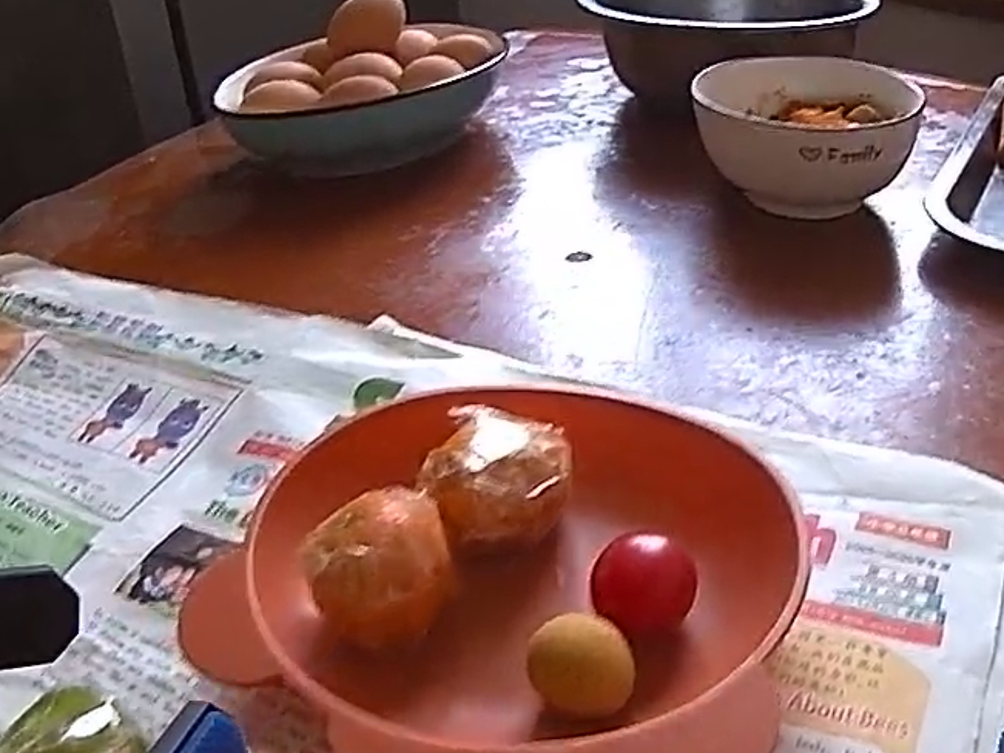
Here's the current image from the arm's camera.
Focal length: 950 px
**Question:** With a close-up lens at one fixed working distance, which of the red tomato @ <643, 580> or the white bowl @ <788, 168> would take less scanning to image completely?
**Answer:** the red tomato

**Question:** Does the red tomato @ <643, 580> need a bigger clear spot on the shelf than the white bowl @ <788, 168> before the robot sets it down?
**Answer:** no

**Question:** Which way, left or right, should the steel bowl @ <660, 30> be pushed, as seen from the camera, to bring it to the middle of the picture?
**Answer:** left

